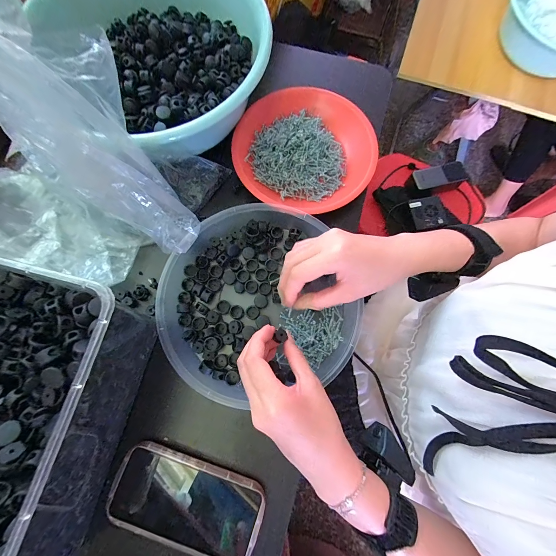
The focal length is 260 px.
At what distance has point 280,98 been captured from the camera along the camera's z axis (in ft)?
1.26

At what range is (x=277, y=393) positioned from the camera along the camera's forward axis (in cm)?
21.0

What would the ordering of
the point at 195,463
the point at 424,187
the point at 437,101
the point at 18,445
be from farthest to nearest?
1. the point at 437,101
2. the point at 424,187
3. the point at 195,463
4. the point at 18,445

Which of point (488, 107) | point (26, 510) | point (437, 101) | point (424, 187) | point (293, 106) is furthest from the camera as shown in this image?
point (437, 101)

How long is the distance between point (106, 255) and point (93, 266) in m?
0.02

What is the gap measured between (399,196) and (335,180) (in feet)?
1.24

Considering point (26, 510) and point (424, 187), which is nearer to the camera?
point (26, 510)

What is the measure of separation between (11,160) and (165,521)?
461 mm

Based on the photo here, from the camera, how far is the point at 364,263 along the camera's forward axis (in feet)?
0.77

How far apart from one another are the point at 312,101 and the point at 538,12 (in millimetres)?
878

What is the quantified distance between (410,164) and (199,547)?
2.801 ft

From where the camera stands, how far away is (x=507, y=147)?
4.236 ft

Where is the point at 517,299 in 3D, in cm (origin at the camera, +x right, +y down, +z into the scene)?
(18.3, 1.6, 19.9)

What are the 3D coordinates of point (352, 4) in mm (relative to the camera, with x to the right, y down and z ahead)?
(297, -1095, 1045)

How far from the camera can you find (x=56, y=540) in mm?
217

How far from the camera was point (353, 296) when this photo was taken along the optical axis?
0.842ft

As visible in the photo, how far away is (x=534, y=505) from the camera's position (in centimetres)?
15.4

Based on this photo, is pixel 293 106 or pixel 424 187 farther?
pixel 424 187

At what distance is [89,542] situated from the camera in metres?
0.28

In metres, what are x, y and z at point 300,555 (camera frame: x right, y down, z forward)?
(0.058, 0.724, 0.680)

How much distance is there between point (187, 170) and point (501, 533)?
0.44 meters

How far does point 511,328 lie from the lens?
19.3 cm
